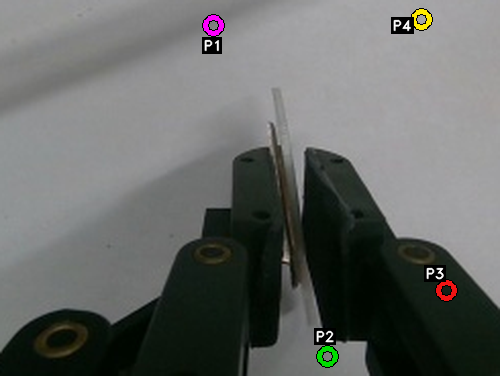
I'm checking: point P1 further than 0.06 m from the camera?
Yes.
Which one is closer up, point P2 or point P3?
Point P3.
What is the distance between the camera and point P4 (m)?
0.155 m.
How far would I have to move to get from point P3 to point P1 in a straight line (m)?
0.102 m.
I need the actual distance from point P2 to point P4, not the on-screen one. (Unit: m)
0.118 m.
